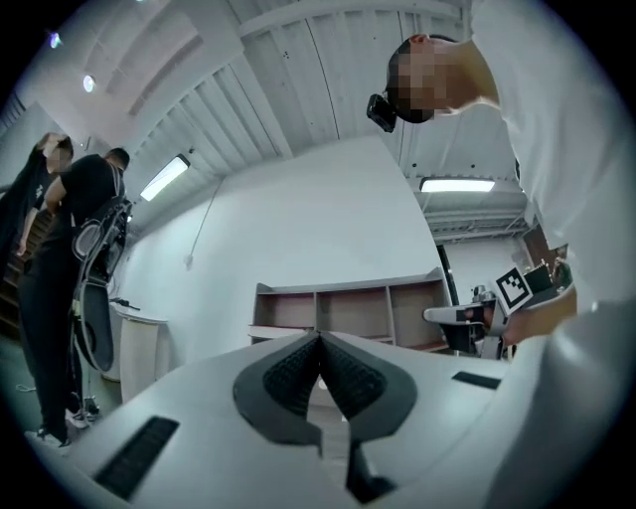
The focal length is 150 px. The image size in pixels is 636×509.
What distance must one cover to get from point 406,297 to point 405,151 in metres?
1.795

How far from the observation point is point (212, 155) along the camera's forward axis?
1.497 meters

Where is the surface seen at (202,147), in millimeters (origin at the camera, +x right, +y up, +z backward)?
(-1455, 1351, -1370)

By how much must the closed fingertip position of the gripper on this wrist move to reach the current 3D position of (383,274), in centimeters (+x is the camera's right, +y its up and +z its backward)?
(32.6, -5.1, -61.8)

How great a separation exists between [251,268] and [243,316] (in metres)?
0.322

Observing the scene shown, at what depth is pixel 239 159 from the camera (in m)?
1.607

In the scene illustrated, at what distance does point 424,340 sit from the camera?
56.2 cm

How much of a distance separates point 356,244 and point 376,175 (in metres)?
0.617

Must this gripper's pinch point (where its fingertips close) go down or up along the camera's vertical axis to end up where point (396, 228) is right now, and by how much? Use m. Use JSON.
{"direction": "up", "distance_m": 0.208}

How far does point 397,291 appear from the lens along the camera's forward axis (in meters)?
0.683

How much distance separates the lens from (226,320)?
0.871m

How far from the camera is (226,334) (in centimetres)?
82.7

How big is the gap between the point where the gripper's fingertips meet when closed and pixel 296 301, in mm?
718

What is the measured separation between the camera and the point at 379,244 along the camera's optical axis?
2.633ft

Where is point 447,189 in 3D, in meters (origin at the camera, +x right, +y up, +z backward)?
(1.545, 0.777, -1.371)

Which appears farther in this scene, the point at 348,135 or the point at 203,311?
the point at 348,135

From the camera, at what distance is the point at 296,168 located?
1339 millimetres

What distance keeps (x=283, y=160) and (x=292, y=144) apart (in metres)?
0.228

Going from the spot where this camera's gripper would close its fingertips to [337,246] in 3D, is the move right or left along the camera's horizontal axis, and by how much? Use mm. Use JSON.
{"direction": "right", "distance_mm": 107}

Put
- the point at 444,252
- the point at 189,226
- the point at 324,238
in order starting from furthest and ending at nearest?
the point at 444,252, the point at 189,226, the point at 324,238

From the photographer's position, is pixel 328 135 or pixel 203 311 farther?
pixel 328 135

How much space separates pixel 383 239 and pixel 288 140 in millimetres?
1504

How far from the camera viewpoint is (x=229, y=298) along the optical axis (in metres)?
0.938

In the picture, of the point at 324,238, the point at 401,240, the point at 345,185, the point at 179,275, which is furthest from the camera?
the point at 179,275

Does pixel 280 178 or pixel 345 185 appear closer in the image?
pixel 345 185

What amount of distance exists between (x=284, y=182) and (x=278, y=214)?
15.17 inches

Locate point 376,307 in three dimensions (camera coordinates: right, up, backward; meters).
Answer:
(0.280, -0.255, -0.671)
